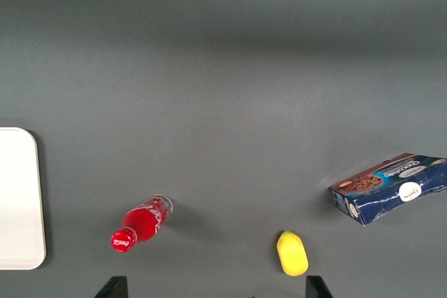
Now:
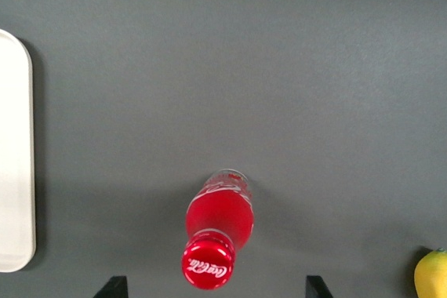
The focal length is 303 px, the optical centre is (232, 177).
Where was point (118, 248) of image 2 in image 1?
[97, 249]
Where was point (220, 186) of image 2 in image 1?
[142, 206]
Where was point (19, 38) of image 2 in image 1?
[29, 130]
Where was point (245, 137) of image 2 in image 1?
[165, 175]
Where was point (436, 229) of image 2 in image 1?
[287, 219]
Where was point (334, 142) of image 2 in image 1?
[218, 173]
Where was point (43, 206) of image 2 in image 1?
[49, 227]
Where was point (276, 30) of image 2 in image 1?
[175, 113]
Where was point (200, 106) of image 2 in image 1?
[137, 159]
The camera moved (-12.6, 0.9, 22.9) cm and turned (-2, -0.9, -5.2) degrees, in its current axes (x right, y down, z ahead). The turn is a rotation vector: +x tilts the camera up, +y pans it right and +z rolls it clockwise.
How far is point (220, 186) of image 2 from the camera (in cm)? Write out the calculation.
In image 1: (142, 206)
Lens distortion: small
Corrected for the turn = (142, 206) rotated by (2, 0.9, 5.2) degrees = (146, 187)
Shift in x = 146 - 220 = -74 px
Pixels from centre = 146 - 232 = -86 px
Depth = (focal length × move right - pixels from centre × move ahead) / shift = (303 × (-12.6) - (-86) × 22.9) / (-74) = (-3817.8 - (-1969.4)) / (-74) = -1848.4 / (-74) = 25.0 cm
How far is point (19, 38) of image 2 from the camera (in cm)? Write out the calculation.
In image 1: (29, 130)
Lens distortion: small
Corrected for the turn = (29, 130) rotated by (2, 0.9, 5.2) degrees = (40, 102)
Shift in y = 102 - 38 = 64 px
Pixels from centre = 102 - 177 = -75 px
Depth = (focal length × move down - pixels from centre × move ahead) / shift = (303 × 0.9 - (-75) × 22.9) / 64 = (272.7 - (-1717.5)) / 64 = 1990.2 / 64 = 31.1 cm
